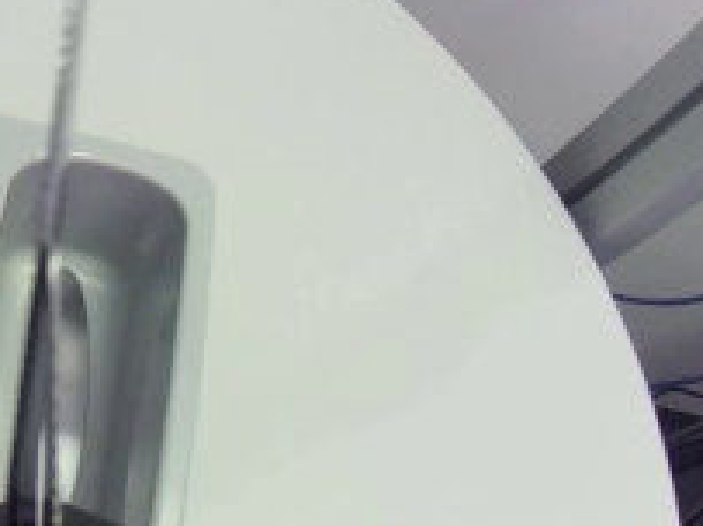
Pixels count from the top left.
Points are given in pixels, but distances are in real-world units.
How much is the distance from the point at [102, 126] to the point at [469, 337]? 182mm
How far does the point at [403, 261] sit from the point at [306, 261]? 49mm
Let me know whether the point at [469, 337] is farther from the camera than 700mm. Nope
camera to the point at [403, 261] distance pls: 349mm
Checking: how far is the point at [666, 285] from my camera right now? 840mm
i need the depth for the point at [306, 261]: 322mm
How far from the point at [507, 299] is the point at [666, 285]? 547mm
